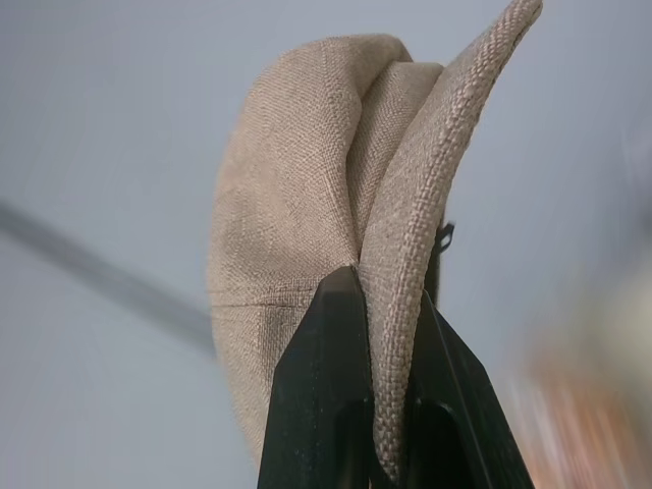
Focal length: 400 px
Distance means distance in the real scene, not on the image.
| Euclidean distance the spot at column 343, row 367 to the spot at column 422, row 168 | 3 cm. |
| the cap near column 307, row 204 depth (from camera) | 11 cm. |
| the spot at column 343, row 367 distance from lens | 6 cm. |
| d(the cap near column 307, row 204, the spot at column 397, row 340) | 6 cm. |
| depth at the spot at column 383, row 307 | 7 cm. |
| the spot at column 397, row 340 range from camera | 6 cm. |
